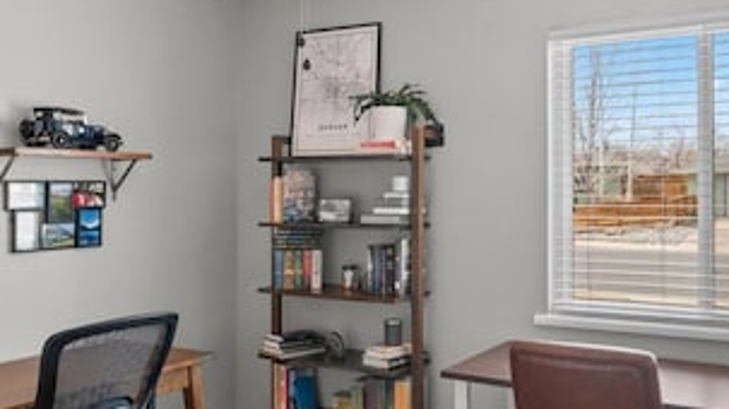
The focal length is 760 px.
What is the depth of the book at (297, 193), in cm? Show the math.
Endpoints: (299, 166), (299, 221)
True size: about 28.0 cm
Size in pixels = 221 - 166 = 55 px
Distance from the camera = focal length * true size / size in pixels = 760 * 28.0 / 55 = 386.9 cm
